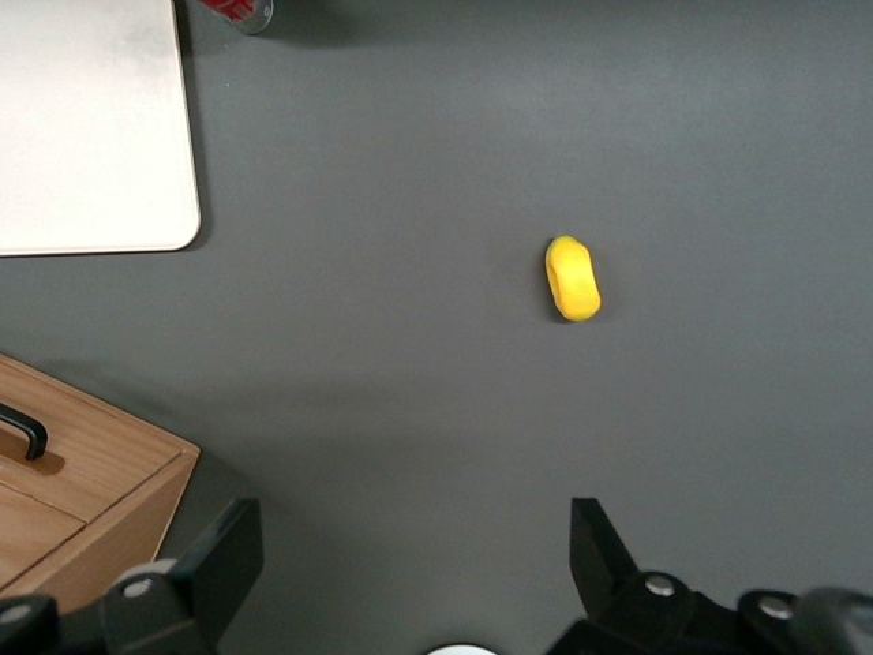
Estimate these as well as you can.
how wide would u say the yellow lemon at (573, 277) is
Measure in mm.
Around 45 mm
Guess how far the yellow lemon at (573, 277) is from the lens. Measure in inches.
Around 20.2 in
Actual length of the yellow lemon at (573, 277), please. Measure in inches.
Around 3.5 in
